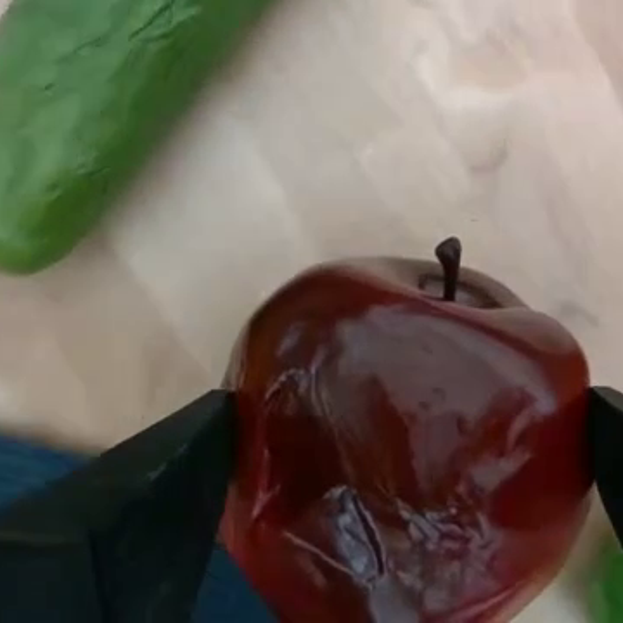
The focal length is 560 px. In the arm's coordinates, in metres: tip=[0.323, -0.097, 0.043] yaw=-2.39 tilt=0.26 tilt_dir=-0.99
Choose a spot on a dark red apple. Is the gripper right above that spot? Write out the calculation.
Dark red apple: pixel (412, 431)
Spot straight below the gripper: (406, 409)
Gap right in the image ≈ -0.001 m
Gap up in the image ≈ 0.001 m
Image right, in the arm's axes = (cos(yaw), sin(yaw)) = (cos(-2.39), sin(-2.39)) = (-0.731, -0.683)
Image up, in the arm's axes = (-sin(yaw), cos(yaw)) = (0.683, -0.731)
Move = gap right · image right + gap up · image up = -0.001 · (-0.731, -0.683) + 0.001 · (0.683, -0.731) = (0.001, 0.000) m
New position = tip + move = (0.323, -0.097) + (0.001, 0.000) = (0.324, -0.097) m
Distance to move = √(0.001² + 0.000²) = 0.001 m
Lined up (within 0.02 m)? 0.001 < 0.02, so yes
